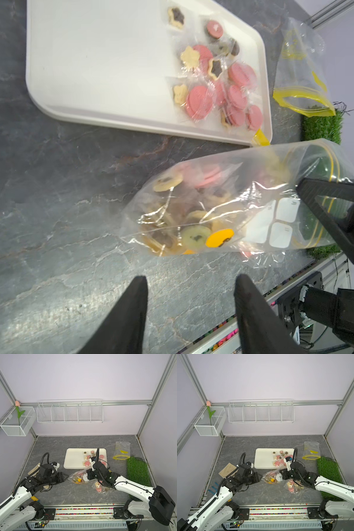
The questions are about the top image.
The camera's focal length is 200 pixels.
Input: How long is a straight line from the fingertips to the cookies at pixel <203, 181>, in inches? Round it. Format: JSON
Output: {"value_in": 4}
